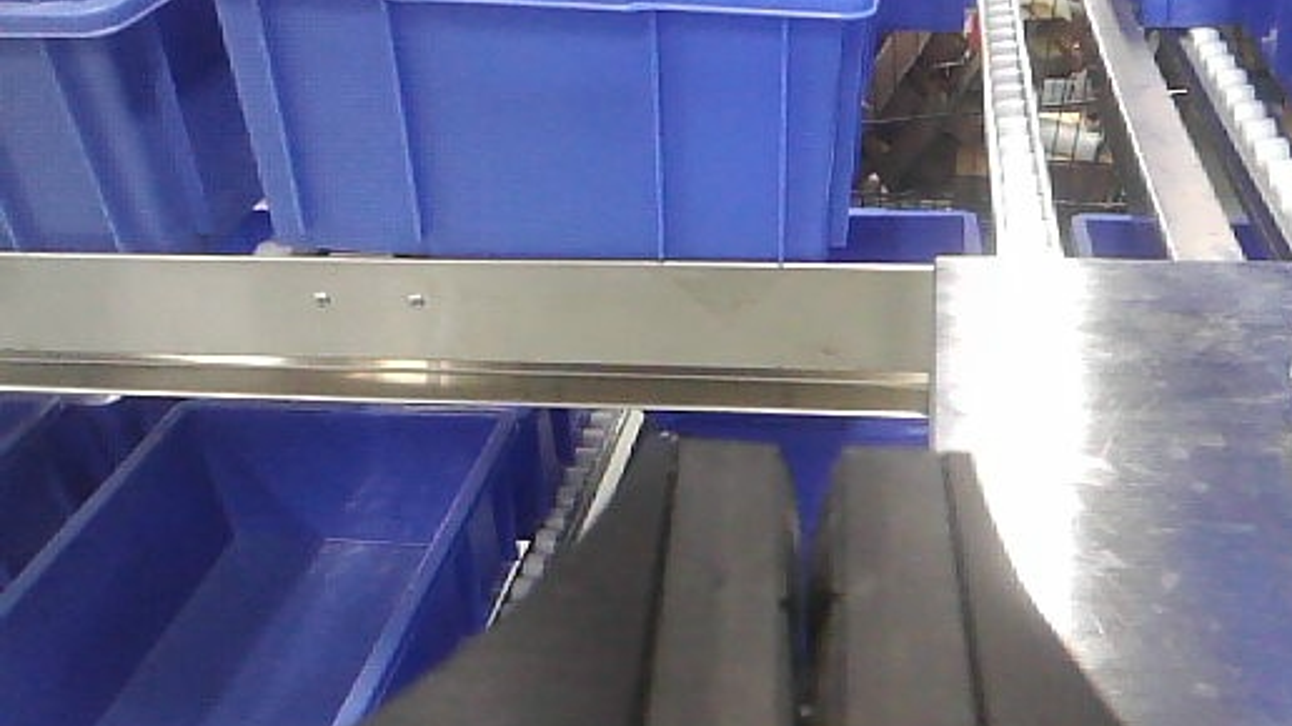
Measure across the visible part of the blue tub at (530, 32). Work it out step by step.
Physical span ~ 31.8 cm
Edges: (225, 26), (873, 40)
Span in pixels = sqrt((873 - 225)**2 + (40 - 26)**2) = 648 px
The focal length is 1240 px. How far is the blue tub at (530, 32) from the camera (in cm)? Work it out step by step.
Depth = focal length * physical span / span in pixels = 1240 * 31.8 / 648 = 60.9 cm
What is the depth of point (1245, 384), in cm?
49.0
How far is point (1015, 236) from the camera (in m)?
0.736
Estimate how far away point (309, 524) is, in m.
1.214
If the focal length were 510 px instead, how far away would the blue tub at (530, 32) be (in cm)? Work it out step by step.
Depth = focal length * physical span / span in pixels = 510 * 31.8 / 648 = 25.0 cm
